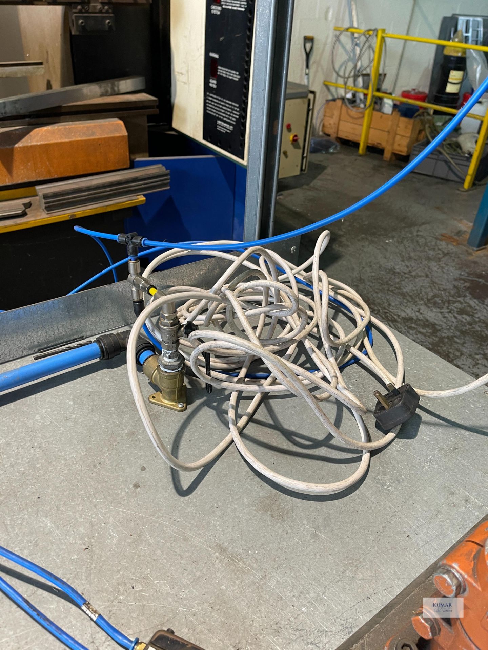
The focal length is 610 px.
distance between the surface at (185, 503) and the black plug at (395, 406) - 23.4 cm
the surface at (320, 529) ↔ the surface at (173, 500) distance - 14.1 cm
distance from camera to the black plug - 63.1 cm
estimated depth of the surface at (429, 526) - 57.7 cm
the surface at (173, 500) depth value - 58.3 cm
